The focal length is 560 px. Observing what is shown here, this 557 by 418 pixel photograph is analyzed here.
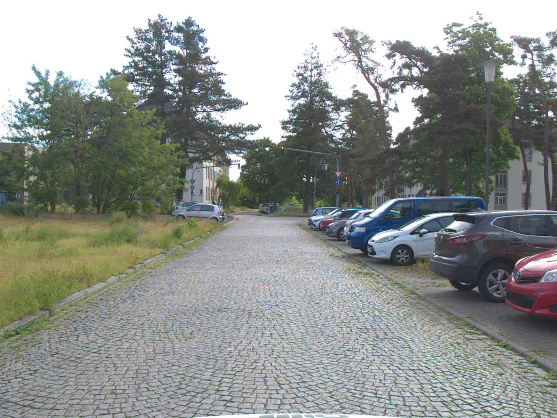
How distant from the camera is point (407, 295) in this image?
11162 mm

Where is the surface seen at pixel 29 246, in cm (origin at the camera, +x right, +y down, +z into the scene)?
(-731, 105, 1642)

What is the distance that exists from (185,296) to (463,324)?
459 centimetres

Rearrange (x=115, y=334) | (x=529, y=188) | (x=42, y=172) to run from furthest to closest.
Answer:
(x=529, y=188), (x=42, y=172), (x=115, y=334)

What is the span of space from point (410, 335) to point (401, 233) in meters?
9.75

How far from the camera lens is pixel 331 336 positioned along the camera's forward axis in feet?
22.7

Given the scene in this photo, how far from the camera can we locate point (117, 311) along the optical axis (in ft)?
27.2

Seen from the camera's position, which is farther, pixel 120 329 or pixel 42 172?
pixel 42 172

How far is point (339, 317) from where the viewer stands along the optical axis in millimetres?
8063

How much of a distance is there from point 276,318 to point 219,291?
2.58 meters

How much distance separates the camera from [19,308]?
7.66 meters

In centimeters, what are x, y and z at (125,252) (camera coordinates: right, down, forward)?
(-451, 121, 1656)

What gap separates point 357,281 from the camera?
41.1 feet

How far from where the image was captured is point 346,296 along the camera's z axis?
997 cm

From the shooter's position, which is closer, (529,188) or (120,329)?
(120,329)

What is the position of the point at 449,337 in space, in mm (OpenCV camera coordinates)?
(2216, 1588, 7312)

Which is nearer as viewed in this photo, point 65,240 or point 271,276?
point 271,276

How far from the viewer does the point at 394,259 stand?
1642cm

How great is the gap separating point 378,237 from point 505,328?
360 inches

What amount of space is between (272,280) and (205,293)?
2304 mm

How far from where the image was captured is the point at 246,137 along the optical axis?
6289 cm

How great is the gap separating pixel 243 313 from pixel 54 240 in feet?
42.1

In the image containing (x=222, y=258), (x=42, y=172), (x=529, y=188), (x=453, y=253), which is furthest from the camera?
(x=529, y=188)
